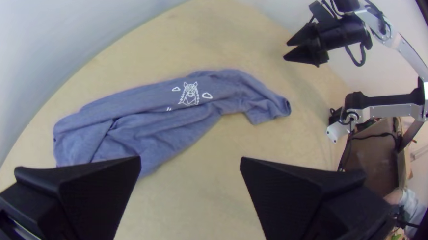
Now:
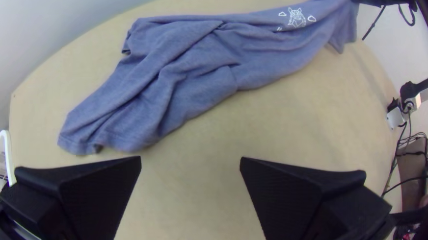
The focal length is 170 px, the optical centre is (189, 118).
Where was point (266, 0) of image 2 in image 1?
[174, 41]
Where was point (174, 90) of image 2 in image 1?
hidden
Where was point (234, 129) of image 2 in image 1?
[141, 208]
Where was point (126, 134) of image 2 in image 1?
hidden
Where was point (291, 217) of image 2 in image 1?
on the gripper
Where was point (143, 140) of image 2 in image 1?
hidden
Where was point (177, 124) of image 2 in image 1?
hidden
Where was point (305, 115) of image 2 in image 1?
[203, 182]
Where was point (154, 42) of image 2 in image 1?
[70, 155]
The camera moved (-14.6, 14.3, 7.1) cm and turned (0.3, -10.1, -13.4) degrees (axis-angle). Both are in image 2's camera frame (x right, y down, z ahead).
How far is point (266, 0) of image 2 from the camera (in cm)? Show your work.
Match in image 1: (174, 41)
Lens distortion: too large to triangulate
Depth by eye ≈ 38.6 cm
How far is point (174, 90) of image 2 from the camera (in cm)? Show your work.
Match in image 1: hidden, so can't triangulate
Depth by eye ≈ 23.0 cm
